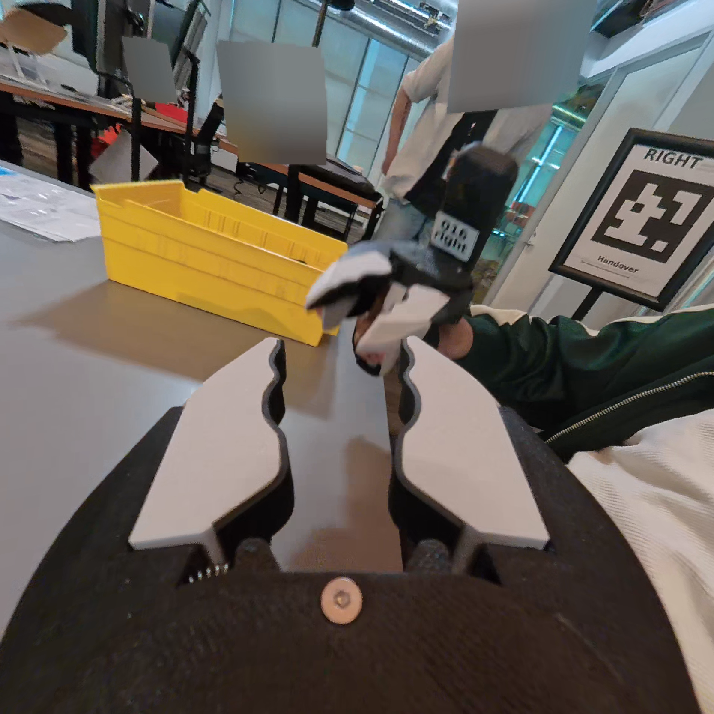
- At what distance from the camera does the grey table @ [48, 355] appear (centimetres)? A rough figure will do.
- Somewhere near 28 cm.
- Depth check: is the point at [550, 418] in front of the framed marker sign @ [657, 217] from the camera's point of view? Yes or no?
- yes
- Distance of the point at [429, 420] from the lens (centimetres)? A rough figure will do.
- Estimated at 9 cm.
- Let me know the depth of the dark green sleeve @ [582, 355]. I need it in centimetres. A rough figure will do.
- Around 43 cm.
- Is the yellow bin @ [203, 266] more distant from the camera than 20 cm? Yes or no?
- yes
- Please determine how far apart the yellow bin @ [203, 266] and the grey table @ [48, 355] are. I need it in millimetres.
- Straight line: 176 mm.
